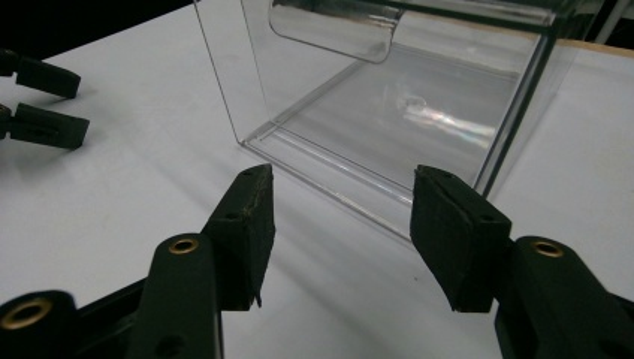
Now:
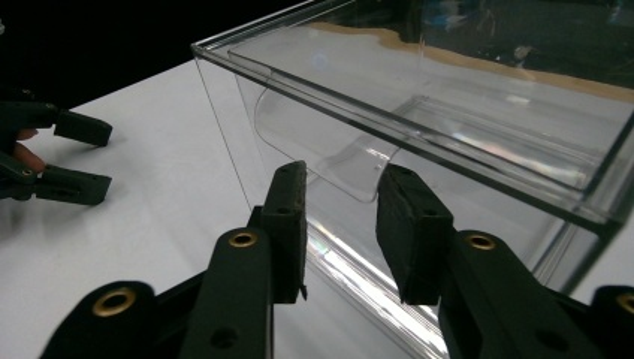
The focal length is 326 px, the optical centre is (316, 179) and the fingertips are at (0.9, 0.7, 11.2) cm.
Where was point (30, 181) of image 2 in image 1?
[4, 119]
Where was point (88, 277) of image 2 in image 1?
[79, 210]
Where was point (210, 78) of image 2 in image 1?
out of view
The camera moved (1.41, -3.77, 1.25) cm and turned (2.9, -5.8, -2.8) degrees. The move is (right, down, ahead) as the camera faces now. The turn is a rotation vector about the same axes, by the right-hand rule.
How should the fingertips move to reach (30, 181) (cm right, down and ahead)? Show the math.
Match in image 1: (4, 119)
Lens distortion: small
Corrected for the turn = (4, 119) rotated by (-2.9, 5.8, 2.8) degrees = (67, 127)
Disparity in y = 127 - 181 = -54 px
Pixels from centre = 127 - 179 = -52 px
Depth = (focal length × move down - pixels from centre × move ahead) / disparity = (326 × (-3.77) - (-52) × 1.25) / (-54) = (-1229.02 - (-65)) / (-54) = -1164.02 / (-54) = 21.6 cm
Right of the camera ≈ -19.1 cm
Down from the camera ≈ 0.2 cm
Offset = (right, down, depth) - fingertips = (-19.1, 0.2, 21.6) - (0.9, 0.7, 11.2) = (-20.0, -0.5, 10.4) cm
Between the fingers? no
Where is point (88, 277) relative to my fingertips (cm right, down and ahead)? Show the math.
Match in image 1: (79, 210)
Lens distortion: small
Corrected for the turn = (79, 210) rotated by (-2.9, 5.8, 2.8) degrees = (124, 214)
Disparity in y = 214 - 277 = -63 px
Pixels from centre = 214 - 179 = 35 px
Depth = (focal length × move down - pixels from centre × move ahead) / disparity = (326 × (-3.77) - 35 × 1.25) / (-63) = (-1229.02 - 43.75) / (-63) = -1272.77 / (-63) = 20.2 cm
Right of the camera = (x - centre x) × depth / focal length = (88 - 316) × 20.2 / 326 = -14.1 cm
Down from the camera = (y - centre y) × depth / focal length = (277 - 179) × 20.2 / 326 = 6.1 cm
Offset = (right, down, depth) - fingertips = (-14.1, 6.1, 20.2) - (0.9, 0.7, 11.2) = (-15.0, 5.4, 9.0) cm
Between the fingers? no
